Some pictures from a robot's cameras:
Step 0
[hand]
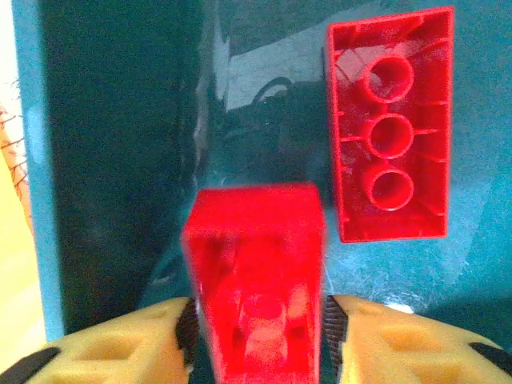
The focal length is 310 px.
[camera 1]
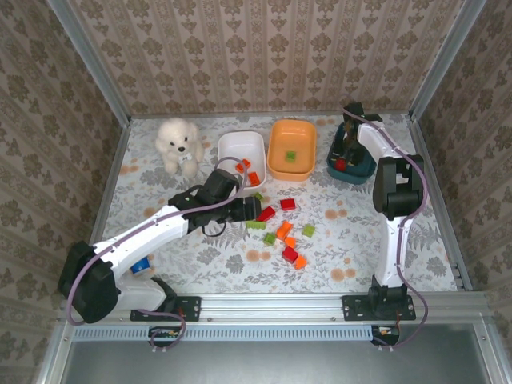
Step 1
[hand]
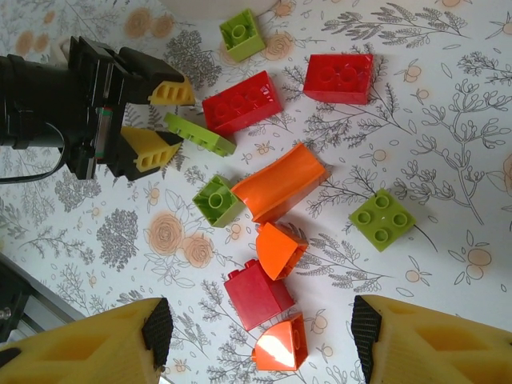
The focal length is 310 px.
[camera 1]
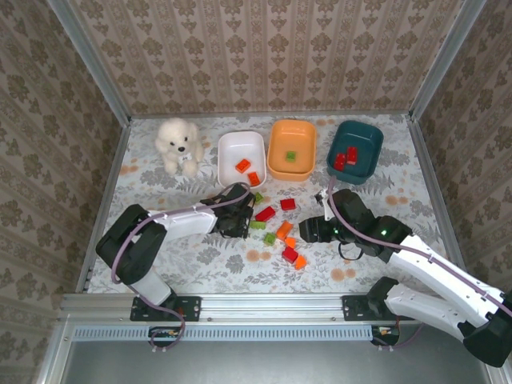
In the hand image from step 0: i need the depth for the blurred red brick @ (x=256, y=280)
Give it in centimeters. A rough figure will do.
8 centimetres
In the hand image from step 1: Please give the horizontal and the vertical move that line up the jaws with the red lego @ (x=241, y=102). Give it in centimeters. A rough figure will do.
1 centimetre left and 3 centimetres up
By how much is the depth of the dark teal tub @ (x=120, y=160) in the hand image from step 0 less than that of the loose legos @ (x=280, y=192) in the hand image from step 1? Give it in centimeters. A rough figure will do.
16 centimetres
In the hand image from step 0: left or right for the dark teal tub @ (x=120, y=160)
left
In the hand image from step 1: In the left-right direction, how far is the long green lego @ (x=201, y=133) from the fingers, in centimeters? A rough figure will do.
5 centimetres left
